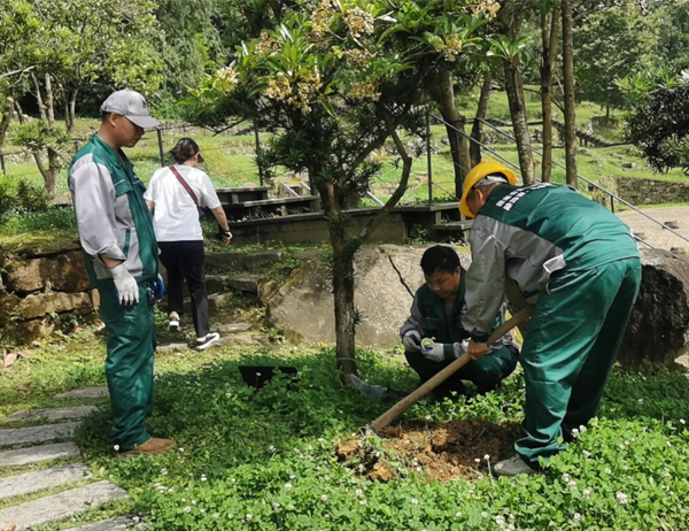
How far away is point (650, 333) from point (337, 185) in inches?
138

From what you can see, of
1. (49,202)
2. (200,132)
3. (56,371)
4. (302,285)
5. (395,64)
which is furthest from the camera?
(200,132)

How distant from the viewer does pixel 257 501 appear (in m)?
3.36

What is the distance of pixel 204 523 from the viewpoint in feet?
10.6

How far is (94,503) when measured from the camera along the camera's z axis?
369 centimetres

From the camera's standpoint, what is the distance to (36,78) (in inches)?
479

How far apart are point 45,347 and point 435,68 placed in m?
5.32

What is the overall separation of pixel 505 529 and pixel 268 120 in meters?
2.92

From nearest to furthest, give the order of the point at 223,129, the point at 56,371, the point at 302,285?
the point at 223,129, the point at 56,371, the point at 302,285

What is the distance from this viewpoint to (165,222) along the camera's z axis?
707cm

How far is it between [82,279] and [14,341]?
39.7 inches

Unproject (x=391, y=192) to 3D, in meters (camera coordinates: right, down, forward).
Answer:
(1.68, -2.63, 25.09)

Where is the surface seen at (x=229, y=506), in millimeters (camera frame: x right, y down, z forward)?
(-553, 1153, 3334)

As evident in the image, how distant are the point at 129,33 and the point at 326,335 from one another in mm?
7962

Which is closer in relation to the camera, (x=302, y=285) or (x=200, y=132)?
(x=302, y=285)

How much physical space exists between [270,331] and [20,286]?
2.80m

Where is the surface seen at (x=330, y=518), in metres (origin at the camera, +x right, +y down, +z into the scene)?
(-0.07, 1.18, 3.25)

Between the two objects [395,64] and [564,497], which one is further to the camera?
[395,64]

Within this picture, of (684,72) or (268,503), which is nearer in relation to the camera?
(268,503)

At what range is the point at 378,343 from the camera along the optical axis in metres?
7.52

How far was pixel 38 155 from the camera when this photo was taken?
12320 mm

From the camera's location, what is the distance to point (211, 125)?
4594 mm

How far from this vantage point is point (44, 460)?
4285mm
